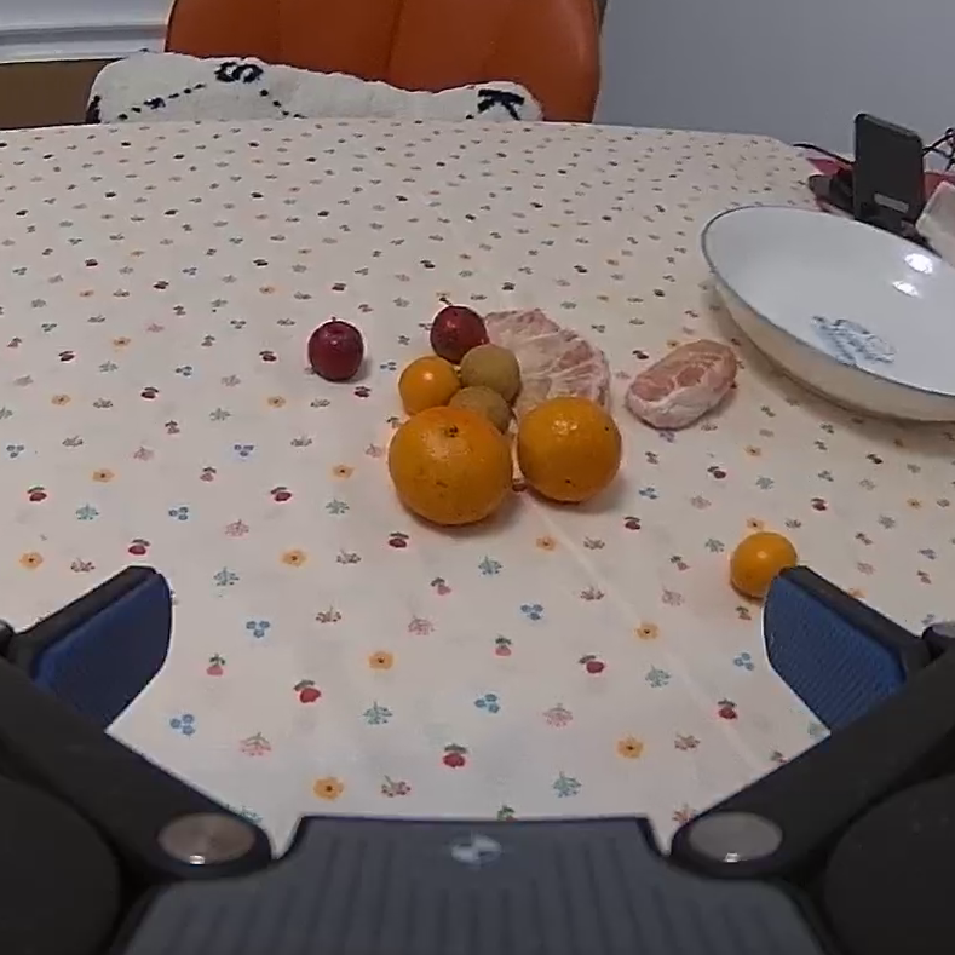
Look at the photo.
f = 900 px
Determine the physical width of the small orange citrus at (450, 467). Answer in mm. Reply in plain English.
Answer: The small orange citrus at (450, 467) is roughly 42 millimetres across.
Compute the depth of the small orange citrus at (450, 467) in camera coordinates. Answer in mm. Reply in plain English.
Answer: The distance from the camera to the small orange citrus at (450, 467) is 298 millimetres.
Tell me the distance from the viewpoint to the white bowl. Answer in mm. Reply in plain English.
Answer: From the lens, the white bowl is about 500 millimetres away.
